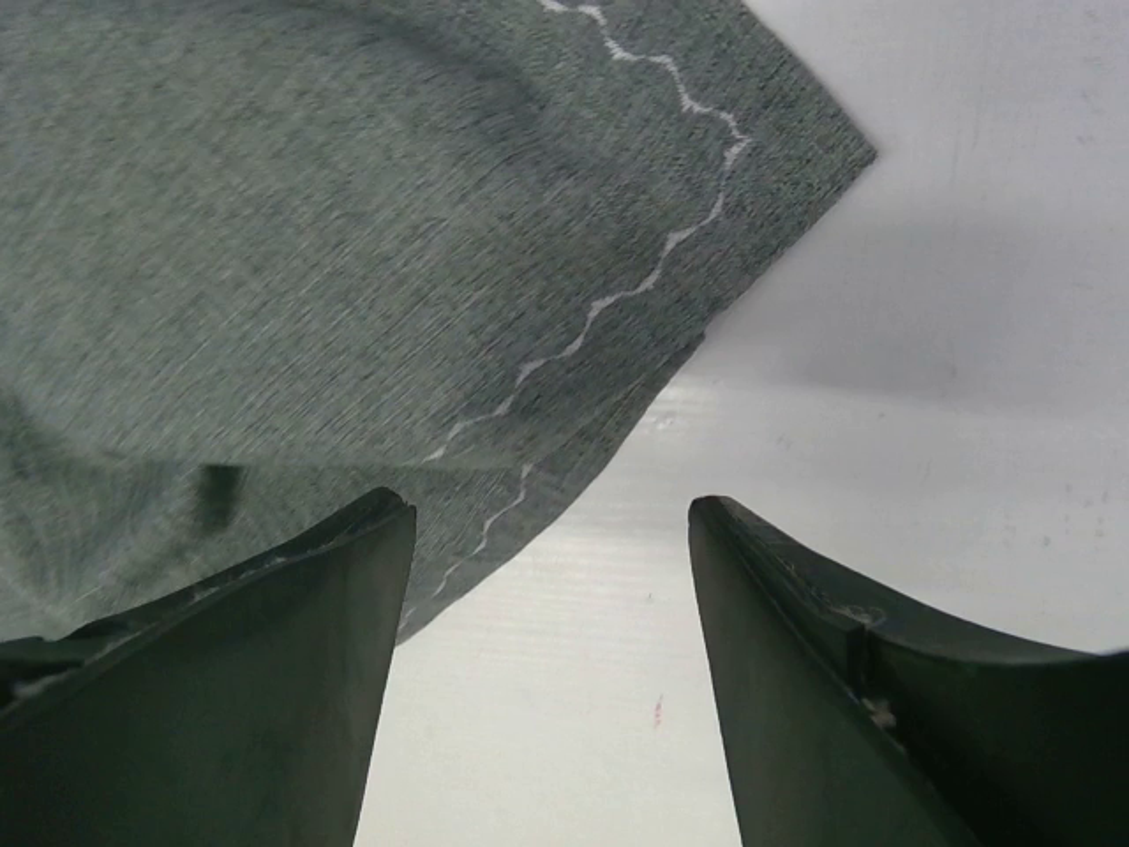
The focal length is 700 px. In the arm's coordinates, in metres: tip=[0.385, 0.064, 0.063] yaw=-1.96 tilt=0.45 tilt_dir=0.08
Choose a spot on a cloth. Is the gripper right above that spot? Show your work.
Cloth: pixel (336, 247)
Spot straight below the gripper: (580, 428)
Offset right in the image ≈ -0.057 m
Offset up in the image ≈ 0.046 m
Image right, in the arm's axes = (cos(yaw), sin(yaw)) = (cos(-1.96), sin(-1.96)) = (-0.379, -0.925)
Image up, in the arm's axes = (-sin(yaw), cos(yaw)) = (0.925, -0.379)
Move = offset right × image right + offset up × image up = -0.057 × (-0.379, -0.925) + 0.046 × (0.925, -0.379) = (0.064, 0.035) m
New position = tip + move = (0.385, 0.064) + (0.064, 0.035) = (0.449, 0.099) m
Distance to move = √(0.064² + 0.035²) = 0.073 m
Lined up (within 0.02 m)? 0.073 ≥ 0.02, so no
